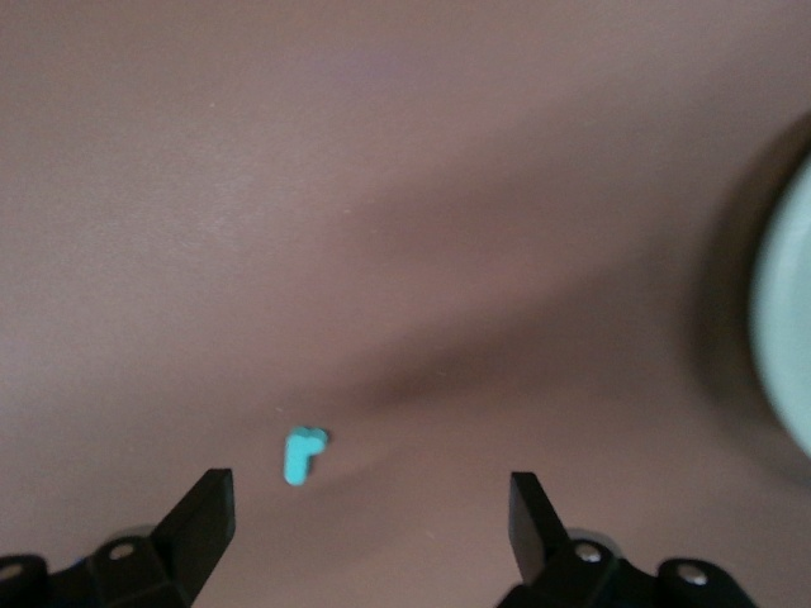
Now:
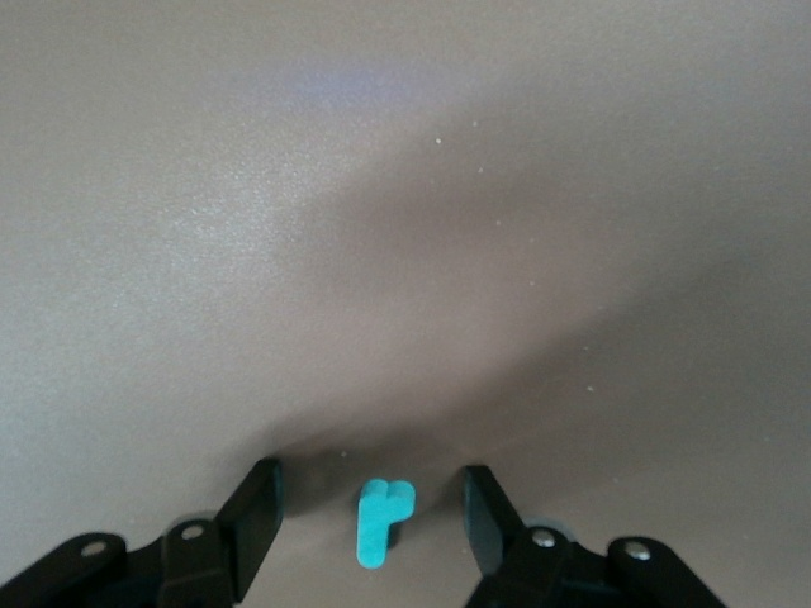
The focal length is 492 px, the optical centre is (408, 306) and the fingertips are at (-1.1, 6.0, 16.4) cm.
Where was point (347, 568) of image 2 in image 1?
[278, 484]
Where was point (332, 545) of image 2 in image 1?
[267, 468]
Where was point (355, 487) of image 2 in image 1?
[285, 430]
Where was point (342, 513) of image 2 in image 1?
[275, 447]
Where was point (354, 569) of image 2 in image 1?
[283, 485]
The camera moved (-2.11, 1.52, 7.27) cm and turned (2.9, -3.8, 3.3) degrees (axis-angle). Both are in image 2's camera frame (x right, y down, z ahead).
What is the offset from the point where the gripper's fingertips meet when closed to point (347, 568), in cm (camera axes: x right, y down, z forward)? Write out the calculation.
Same point in image 1: (278, 484)
Lens distortion: small
Corrected for the turn = (278, 484) rotated by (-2.9, 3.8, -3.3) degrees = (321, 516)
Disparity in y = 516 - 568 = -52 px
Pixels from centre = 516 - 306 = 210 px
Depth = (focal length * move down - pixels from centre * move ahead) / disparity = (492 * 1.52 - 210 * 7.27) / (-52) = (747.84 - 1526.7) / (-52) = -778.86 / (-52) = 15.0 cm
Right of the camera = (x - centre x) * depth / focal length = (347 - 408) * 15.0 / 492 = -1.9 cm
Down from the camera = (y - centre y) * depth / focal length = (568 - 306) * 15.0 / 492 = 8.0 cm
From the fingertips = (right, down, depth) - fingertips = (-1.9, 8.0, 15.0) - (-1.1, 6.0, 16.4) = (-0.8, 2.0, -1.4) cm
Between the fingers? no
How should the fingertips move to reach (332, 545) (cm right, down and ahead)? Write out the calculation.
Same point in image 1: (267, 468)
Lens distortion: small
Corrected for the turn = (267, 468) rotated by (-2.9, 3.8, -3.3) degrees = (310, 500)
Disparity in y = 500 - 545 = -45 px
Pixels from centre = 500 - 306 = 194 px
Depth = (focal length * move down - pixels from centre * move ahead) / disparity = (492 * 1.52 - 194 * 7.27) / (-45) = (747.84 - 1410.38) / (-45) = -662.54 / (-45) = 14.7 cm
Right of the camera = (x - centre x) * depth / focal length = (332 - 408) * 14.7 / 492 = -2.3 cm
Down from the camera = (y - centre y) * depth / focal length = (545 - 306) * 14.7 / 492 = 7.1 cm
From the fingertips = (right, down, depth) - fingertips = (-2.3, 7.1, 14.7) - (-1.1, 6.0, 16.4) = (-1.2, 1.1, -1.7) cm
Between the fingers? maybe
